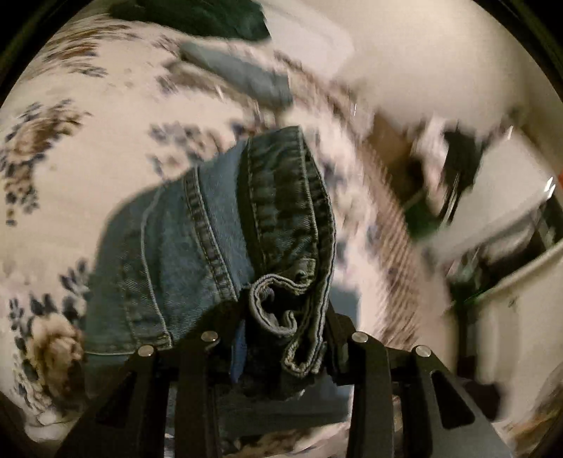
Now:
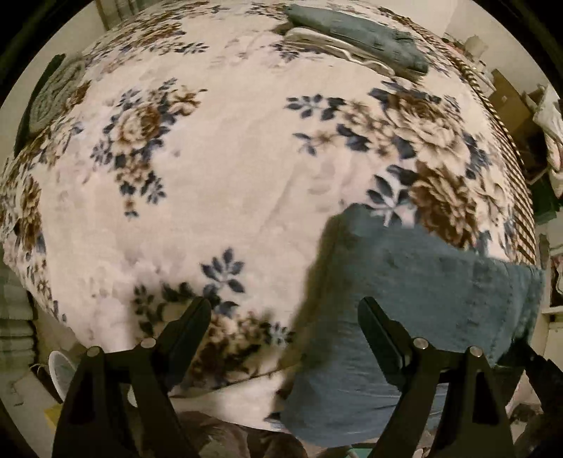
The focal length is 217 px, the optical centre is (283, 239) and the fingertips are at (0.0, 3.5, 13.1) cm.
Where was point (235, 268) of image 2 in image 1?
[88, 280]
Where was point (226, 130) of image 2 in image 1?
[95, 150]
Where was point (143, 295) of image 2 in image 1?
[16, 308]
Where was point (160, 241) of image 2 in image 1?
[29, 252]
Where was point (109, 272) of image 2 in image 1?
out of view
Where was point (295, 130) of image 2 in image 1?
[150, 153]
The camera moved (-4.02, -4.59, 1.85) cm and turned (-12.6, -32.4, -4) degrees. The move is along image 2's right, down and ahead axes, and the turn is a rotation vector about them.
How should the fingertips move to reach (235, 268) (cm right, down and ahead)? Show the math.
Same point in image 1: (88, 280)
Lens distortion: too large to triangulate
Estimated depth ≈ 23.0 cm
Right of the camera = (x − centre x) × depth ÷ focal length = (235 − 283) × 23.0 ÷ 217 = -5.1 cm
Down from the camera = (y − centre y) × depth ÷ focal length = (268 − 239) × 23.0 ÷ 217 = 3.1 cm
From the fingertips = (right, down, depth) − fingertips = (-5.1, 3.1, 23.0) − (0.0, 3.5, 13.1) = (-5.1, -0.4, 9.9) cm
Would the fingertips close on that exact spot? no
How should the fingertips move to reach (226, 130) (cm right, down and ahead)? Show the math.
Same point in image 1: (95, 150)
Lens distortion: too large to triangulate
Estimated depth ≈ 24.7 cm
Right of the camera ≈ -7.4 cm
Down from the camera ≈ -14.0 cm
From the fingertips = (right, down, depth) − fingertips = (-7.4, -14.0, 24.7) − (0.0, 3.5, 13.1) = (-7.4, -17.5, 11.6) cm
Would the fingertips close on that exact spot? no
